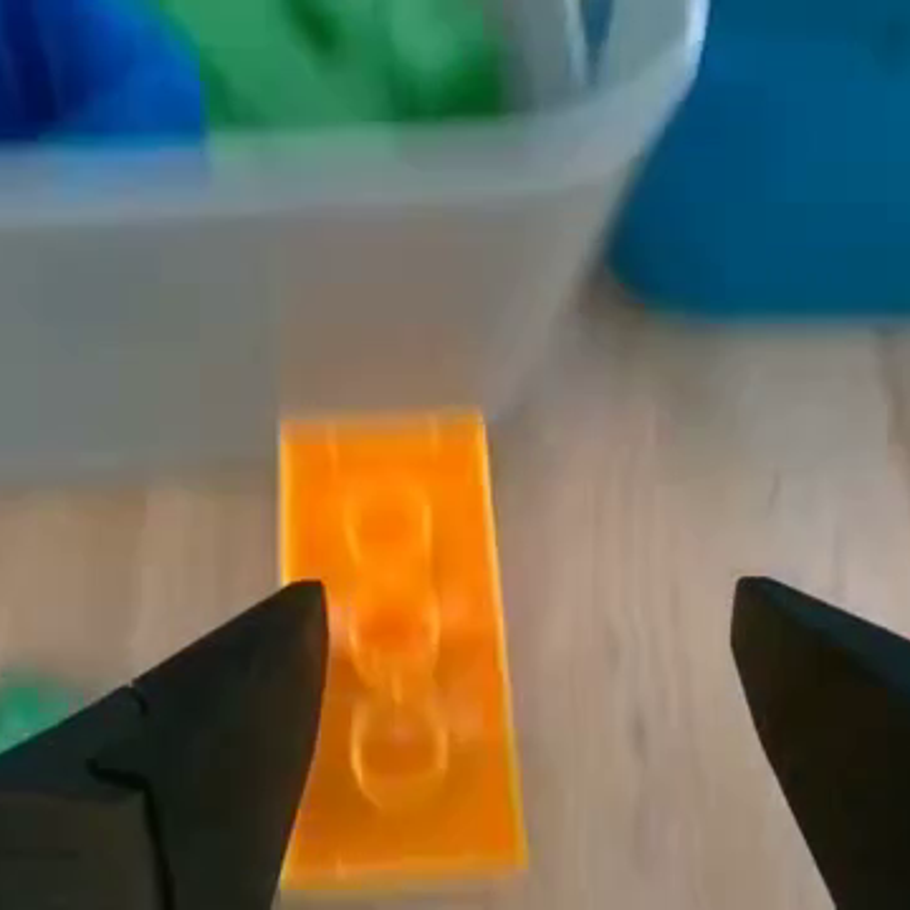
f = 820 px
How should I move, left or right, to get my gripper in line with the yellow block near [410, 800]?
left

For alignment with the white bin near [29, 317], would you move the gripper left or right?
I'd say left.

